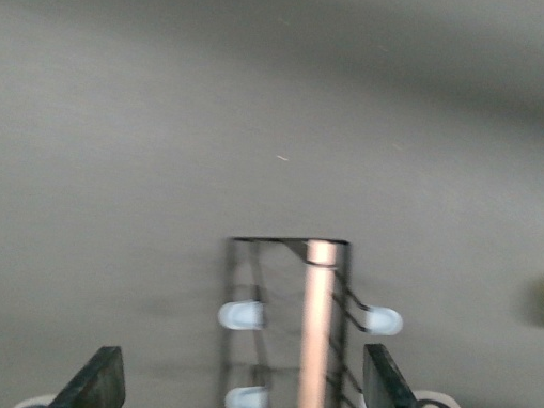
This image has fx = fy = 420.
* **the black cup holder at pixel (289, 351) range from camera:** 46 cm
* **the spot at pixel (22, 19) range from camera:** 44 cm
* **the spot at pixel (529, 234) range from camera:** 48 cm
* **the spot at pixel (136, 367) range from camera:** 44 cm
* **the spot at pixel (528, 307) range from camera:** 48 cm
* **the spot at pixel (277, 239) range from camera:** 46 cm
